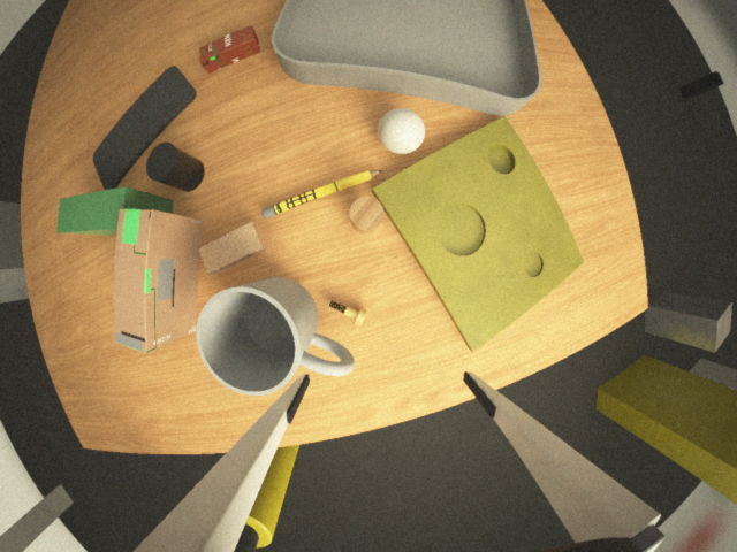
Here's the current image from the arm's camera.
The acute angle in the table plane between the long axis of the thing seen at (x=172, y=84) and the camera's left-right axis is 40 degrees.
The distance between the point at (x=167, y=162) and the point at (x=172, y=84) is 13 cm.
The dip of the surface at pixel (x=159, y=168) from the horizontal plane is 0 degrees.
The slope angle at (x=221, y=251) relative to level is 0 degrees.
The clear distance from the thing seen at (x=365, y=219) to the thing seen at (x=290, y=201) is 2 cm.
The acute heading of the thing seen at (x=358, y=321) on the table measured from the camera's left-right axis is 25 degrees.
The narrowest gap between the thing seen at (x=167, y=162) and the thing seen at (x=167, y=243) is 3 cm.
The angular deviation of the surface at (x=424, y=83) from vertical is 1 degree.
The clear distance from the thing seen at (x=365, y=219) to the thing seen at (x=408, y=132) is 5 cm.
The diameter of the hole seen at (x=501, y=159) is 3 cm.
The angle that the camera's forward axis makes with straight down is 4 degrees.
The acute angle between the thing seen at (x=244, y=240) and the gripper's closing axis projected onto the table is 22 degrees.
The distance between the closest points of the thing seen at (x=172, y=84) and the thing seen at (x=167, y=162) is 6 cm.
